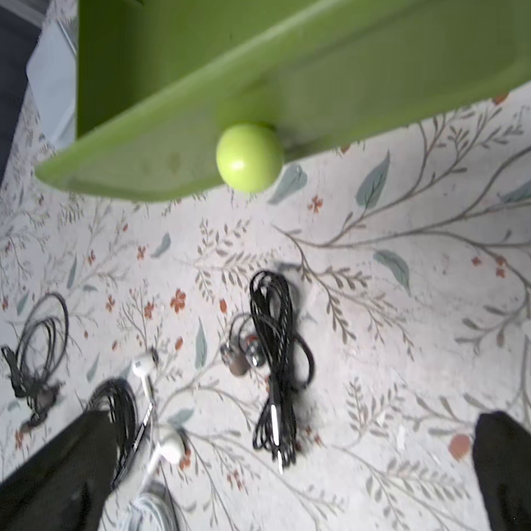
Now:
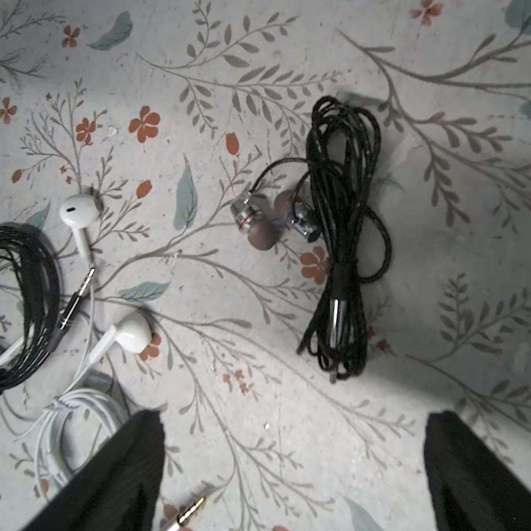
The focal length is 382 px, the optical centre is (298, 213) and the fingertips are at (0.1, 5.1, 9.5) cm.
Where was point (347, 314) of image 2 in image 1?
[282, 416]
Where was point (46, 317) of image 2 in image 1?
[126, 442]
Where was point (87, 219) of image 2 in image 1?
[148, 369]
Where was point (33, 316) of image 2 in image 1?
[119, 442]
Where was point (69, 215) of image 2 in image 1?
[138, 368]
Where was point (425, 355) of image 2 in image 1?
[343, 444]
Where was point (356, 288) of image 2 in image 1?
[288, 396]
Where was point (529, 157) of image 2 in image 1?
[382, 288]
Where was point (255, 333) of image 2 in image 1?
[243, 440]
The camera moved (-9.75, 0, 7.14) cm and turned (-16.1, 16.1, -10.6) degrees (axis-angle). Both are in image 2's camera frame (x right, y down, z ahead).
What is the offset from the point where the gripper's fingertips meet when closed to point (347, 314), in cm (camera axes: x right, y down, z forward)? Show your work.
Same point in image 1: (282, 416)
Lens distortion: small
Corrected for the turn = (282, 416) rotated by (16.1, -16.1, 10.6) degrees = (150, 286)
Parallax in x = 150 - 347 = -197 px
Pixels from centre = 150 - 298 = -148 px
Depth = (focal length × move right - pixels from centre × move ahead) / parallax = (382 × (-9.75) - (-148) × 7.14) / (-197) = (-3724.5 - (-1056.72)) / (-197) = -2667.78 / (-197) = 13.5 cm
Right of the camera ≈ 1.7 cm
Down from the camera ≈ 3.3 cm
Offset = (right, down, depth) - fingertips = (1.7, 3.3, 13.5) - (0.1, 5.1, 9.5) = (1.6, -1.8, 4.0) cm
Between the fingers? no
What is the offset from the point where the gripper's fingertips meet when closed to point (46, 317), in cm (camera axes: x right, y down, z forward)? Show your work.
Same point in image 1: (126, 442)
Lens distortion: small
Corrected for the turn = (126, 442) rotated by (16.1, -16.1, 10.6) degrees = (-29, 297)
Parallax in x = -29 - 46 = -75 px
Pixels from centre = -29 - 298 = -327 px
Depth = (focal length × move right - pixels from centre × move ahead) / parallax = (382 × (-9.75) - (-327) × 7.14) / (-75) = (-3724.5 - (-2334.78)) / (-75) = -1389.72 / (-75) = 18.5 cm
Right of the camera ≈ -12.2 cm
Down from the camera ≈ 4.7 cm
Offset = (right, down, depth) - fingertips = (-12.2, 4.7, 18.5) - (0.1, 5.1, 9.5) = (-12.3, -0.4, 9.0) cm
Between the fingers? no
